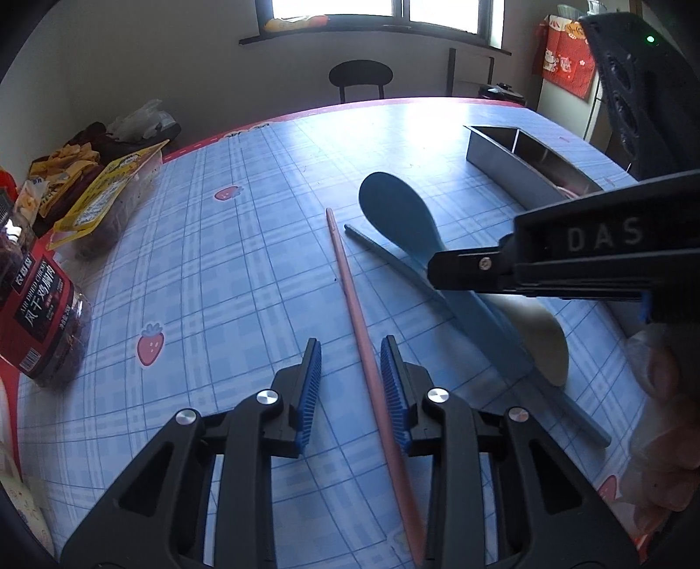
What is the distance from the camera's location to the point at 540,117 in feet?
1.486

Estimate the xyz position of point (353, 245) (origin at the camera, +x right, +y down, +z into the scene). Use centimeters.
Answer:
(0.2, -2.3, 17.7)

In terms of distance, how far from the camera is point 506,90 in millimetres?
931

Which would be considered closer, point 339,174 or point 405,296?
point 405,296

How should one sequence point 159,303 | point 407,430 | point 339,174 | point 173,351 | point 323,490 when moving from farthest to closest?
point 339,174
point 159,303
point 173,351
point 323,490
point 407,430

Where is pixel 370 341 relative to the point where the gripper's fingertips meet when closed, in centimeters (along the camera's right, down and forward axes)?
(1.1, -0.4, 0.3)

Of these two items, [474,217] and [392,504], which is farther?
[474,217]

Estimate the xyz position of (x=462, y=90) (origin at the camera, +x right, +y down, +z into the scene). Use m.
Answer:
(0.646, -1.095, 1.166)

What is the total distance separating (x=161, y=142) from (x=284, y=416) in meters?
0.933

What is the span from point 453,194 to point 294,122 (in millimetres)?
279

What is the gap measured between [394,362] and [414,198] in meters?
0.093

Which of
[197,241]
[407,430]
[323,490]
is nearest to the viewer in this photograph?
[407,430]

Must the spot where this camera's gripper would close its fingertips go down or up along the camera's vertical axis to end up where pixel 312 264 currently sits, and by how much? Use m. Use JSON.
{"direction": "up", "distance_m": 0.045}

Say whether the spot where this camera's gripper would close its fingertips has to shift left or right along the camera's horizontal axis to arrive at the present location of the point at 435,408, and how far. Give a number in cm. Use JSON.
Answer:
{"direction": "right", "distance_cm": 2.5}

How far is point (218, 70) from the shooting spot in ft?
2.281

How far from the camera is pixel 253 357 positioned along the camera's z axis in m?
0.129

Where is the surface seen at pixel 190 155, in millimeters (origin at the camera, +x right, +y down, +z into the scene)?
(-235, -185, 315)

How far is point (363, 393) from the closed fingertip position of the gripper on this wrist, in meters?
0.023

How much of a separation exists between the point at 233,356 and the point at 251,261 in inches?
2.69

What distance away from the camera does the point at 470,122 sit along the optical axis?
1.151 ft

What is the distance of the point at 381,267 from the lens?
0.164m

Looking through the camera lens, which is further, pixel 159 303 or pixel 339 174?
pixel 339 174

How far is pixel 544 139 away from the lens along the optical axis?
0.341 m

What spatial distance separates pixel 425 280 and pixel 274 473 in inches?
5.10

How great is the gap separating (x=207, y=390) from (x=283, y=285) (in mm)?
76

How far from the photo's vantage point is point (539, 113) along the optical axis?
1247 millimetres

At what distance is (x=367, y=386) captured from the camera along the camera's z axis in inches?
4.67
